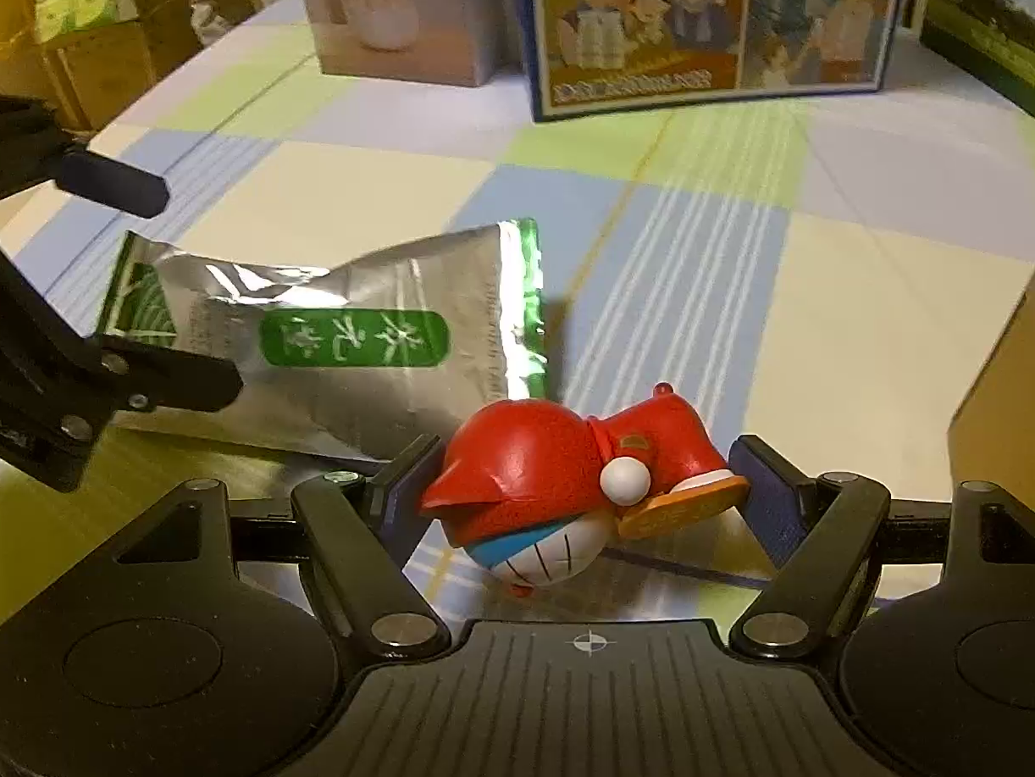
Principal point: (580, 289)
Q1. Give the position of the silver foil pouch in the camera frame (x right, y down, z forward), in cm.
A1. -7.0, 1.9, 18.9

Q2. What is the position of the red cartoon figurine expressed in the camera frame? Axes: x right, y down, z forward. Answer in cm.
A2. -1.0, 3.6, 11.5

